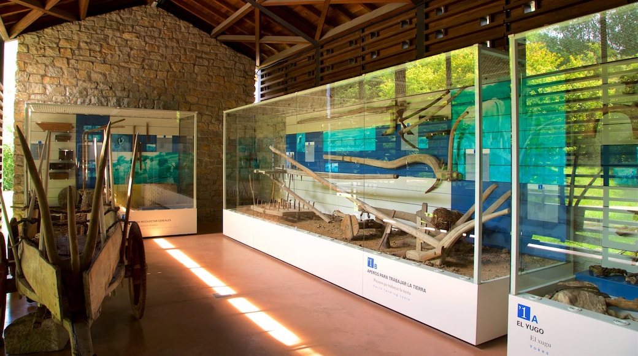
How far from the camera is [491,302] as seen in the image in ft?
10.4

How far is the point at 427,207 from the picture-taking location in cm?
389

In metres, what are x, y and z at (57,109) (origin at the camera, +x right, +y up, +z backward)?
(-4.49, 1.17, -6.95)

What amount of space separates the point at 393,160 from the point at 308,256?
1.82 metres

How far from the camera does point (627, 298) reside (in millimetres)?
2465

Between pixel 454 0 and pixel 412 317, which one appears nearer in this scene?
pixel 412 317

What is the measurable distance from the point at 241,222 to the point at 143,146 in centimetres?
260

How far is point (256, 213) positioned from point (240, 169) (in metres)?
0.95

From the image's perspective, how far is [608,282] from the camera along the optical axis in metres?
2.58

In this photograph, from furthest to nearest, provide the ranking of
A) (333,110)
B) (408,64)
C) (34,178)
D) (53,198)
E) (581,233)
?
1. (53,198)
2. (333,110)
3. (408,64)
4. (581,233)
5. (34,178)

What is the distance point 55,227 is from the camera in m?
5.03

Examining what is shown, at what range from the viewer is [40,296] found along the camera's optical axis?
225 cm

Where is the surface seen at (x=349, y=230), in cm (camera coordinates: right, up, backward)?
(36, -61, -469)

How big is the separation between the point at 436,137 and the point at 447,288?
1.40 m

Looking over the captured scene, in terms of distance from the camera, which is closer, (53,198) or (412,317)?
(412,317)

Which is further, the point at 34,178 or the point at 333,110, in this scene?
the point at 333,110

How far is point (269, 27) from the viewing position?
30.7 ft

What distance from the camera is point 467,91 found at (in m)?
3.39

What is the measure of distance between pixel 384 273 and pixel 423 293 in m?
0.51

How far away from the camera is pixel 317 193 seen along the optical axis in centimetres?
544

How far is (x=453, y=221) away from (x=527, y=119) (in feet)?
3.97

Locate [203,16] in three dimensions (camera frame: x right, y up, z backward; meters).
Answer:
(-2.73, 3.80, -9.56)

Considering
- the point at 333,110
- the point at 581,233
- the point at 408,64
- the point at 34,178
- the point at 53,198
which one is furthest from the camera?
the point at 53,198
